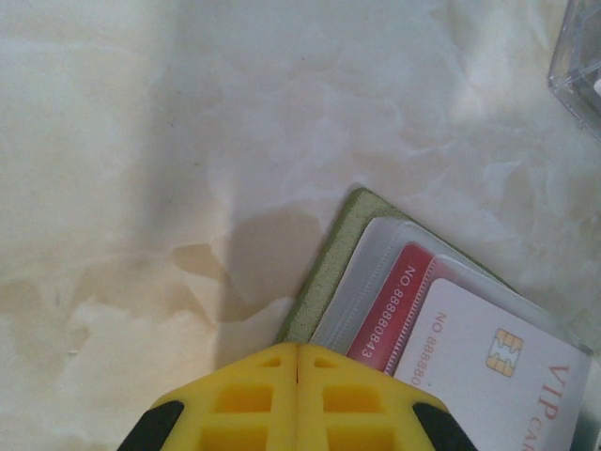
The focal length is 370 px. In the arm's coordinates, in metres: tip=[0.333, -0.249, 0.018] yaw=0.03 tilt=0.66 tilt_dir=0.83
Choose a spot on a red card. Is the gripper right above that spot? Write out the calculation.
Red card: pixel (387, 302)
Where the gripper would land: (288, 357)
Error right in the image ≈ 0.020 m
Error up in the image ≈ 0.016 m
Image right, in the arm's axes = (cos(yaw), sin(yaw)) = (cos(0.03), sin(0.03)) = (1.000, 0.030)
Image up, in the arm's axes = (-sin(yaw), cos(yaw)) = (-0.030, 1.000)
Move = error right × image right + error up × image up = 0.020 × (1.000, 0.030) + 0.016 × (-0.030, 1.000) = (0.020, 0.017) m
New position = tip + move = (0.333, -0.249) + (0.020, 0.017) = (0.353, -0.232) m
Length of the move = √(0.020² + 0.017²) = 0.026 m
Lined up (within 0.02 m)? 0.026 ≥ 0.02, so no
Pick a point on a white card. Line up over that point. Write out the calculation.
White card: pixel (493, 361)
Where the gripper would land: (288, 357)
Error right in the image ≈ 0.049 m
Error up in the image ≈ -0.001 m
Image right, in the arm's axes = (cos(yaw), sin(yaw)) = (cos(0.03), sin(0.03)) = (1.000, 0.030)
Image up, in the arm's axes = (-sin(yaw), cos(yaw)) = (-0.030, 1.000)
Move = error right × image right + error up × image up = 0.049 × (1.000, 0.030) + (-0.001) × (-0.030, 1.000) = (0.049, 0.000) m
New position = tip + move = (0.333, -0.249) + (0.049, 0.000) = (0.382, -0.249) m
Length of the move = √(0.049² + 0.000²) = 0.049 m
Lined up to begin with (within 0.02 m)? 0.049 ≥ 0.02, so no
